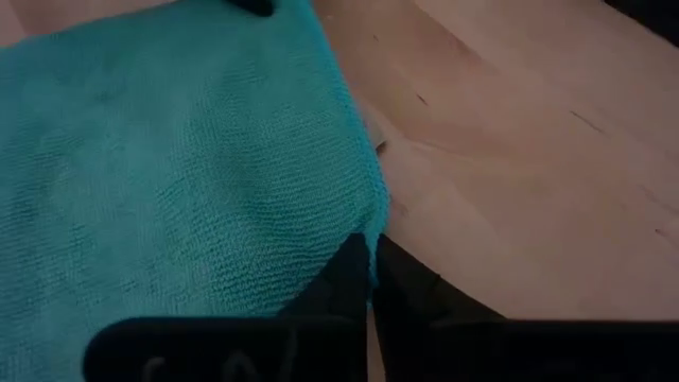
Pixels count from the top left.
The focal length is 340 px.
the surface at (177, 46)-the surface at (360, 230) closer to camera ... The surface at (360, 230)
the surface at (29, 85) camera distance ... 15.3 centimeters
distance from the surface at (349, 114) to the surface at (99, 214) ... 10.2 centimeters
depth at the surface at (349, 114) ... 12.2 centimeters
